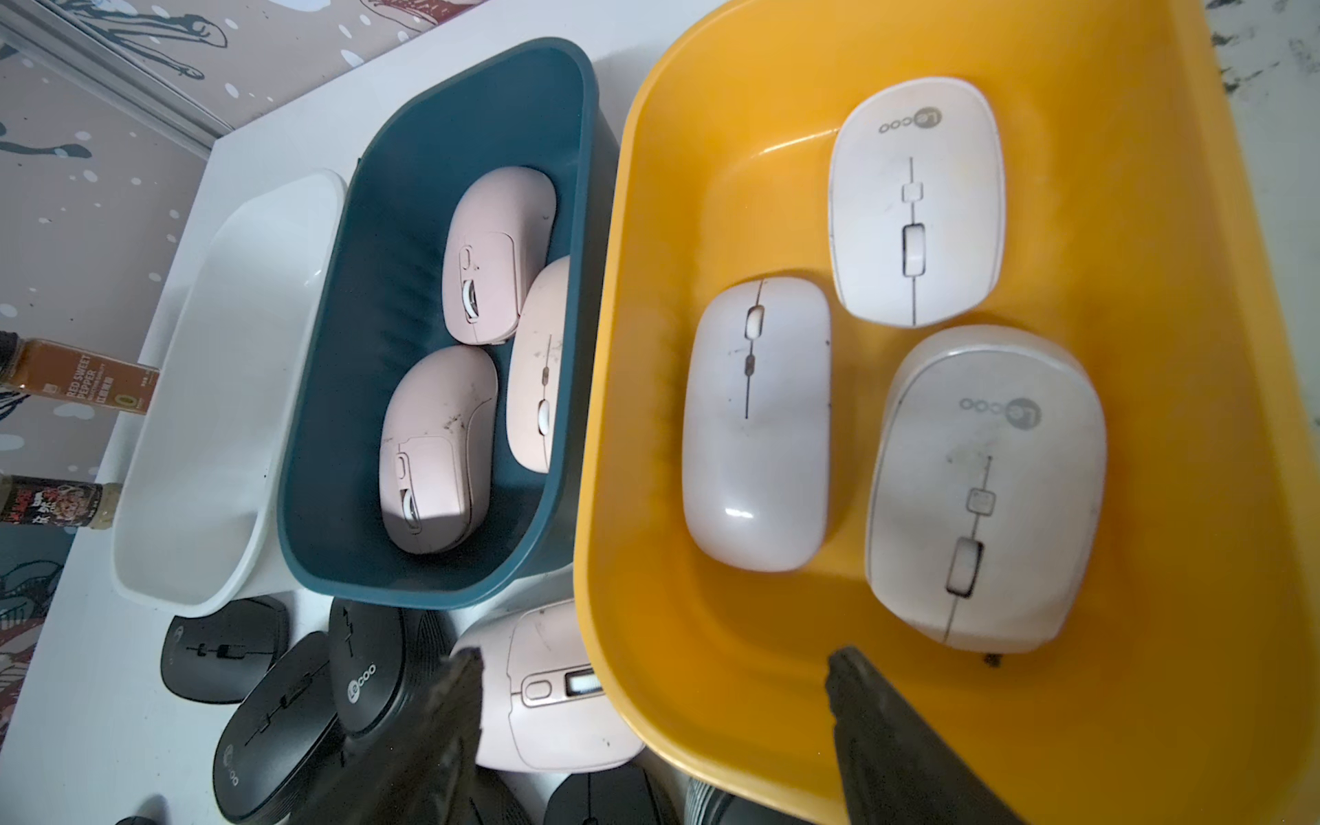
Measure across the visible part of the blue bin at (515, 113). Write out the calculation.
Real span: about 24.7 cm
Edges: (416, 607), (478, 65)
Span in pixels = sqrt((478 - 416)^2 + (607 - 65)^2) = 546 px
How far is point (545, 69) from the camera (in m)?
0.231
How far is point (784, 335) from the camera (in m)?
0.179
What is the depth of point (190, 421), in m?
0.316
